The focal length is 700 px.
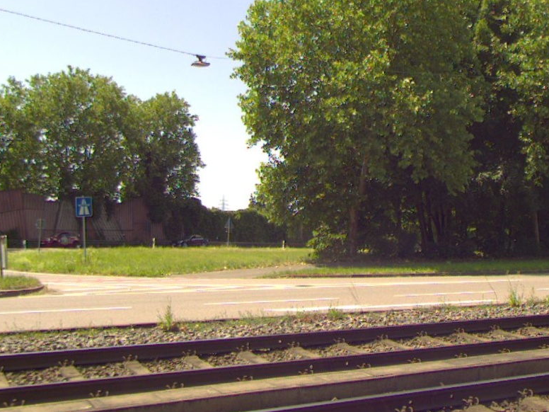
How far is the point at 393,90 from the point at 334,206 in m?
8.57

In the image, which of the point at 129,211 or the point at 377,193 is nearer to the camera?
the point at 377,193

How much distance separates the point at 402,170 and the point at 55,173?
147 ft

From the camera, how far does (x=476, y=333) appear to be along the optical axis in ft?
30.6

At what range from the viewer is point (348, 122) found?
27792 mm

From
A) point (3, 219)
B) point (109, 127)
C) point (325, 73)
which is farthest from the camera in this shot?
point (109, 127)

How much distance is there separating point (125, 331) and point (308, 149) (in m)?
21.6

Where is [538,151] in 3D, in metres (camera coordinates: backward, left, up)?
(-33.31, -12.80, 2.52)

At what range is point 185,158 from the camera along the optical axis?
80167 mm

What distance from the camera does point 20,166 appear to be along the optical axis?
211 feet

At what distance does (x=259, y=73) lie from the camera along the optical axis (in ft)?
97.1

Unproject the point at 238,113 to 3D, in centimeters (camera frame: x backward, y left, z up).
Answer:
(-3636, 187, 460)

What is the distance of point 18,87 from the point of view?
211 ft

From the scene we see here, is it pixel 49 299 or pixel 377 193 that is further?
pixel 377 193

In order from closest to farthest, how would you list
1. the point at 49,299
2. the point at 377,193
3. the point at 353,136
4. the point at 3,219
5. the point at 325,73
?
the point at 49,299 → the point at 353,136 → the point at 325,73 → the point at 377,193 → the point at 3,219

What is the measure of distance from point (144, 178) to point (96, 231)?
324 inches

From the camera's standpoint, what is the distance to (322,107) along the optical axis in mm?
27990

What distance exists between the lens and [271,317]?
32.0 ft

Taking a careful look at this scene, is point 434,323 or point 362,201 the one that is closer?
point 434,323

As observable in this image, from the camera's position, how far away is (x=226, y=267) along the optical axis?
28.3 metres

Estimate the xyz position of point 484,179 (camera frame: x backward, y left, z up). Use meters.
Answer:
(-34.79, -10.64, 1.29)

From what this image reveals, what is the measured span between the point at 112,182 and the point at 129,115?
8810 millimetres

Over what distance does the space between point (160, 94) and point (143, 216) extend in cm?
1298
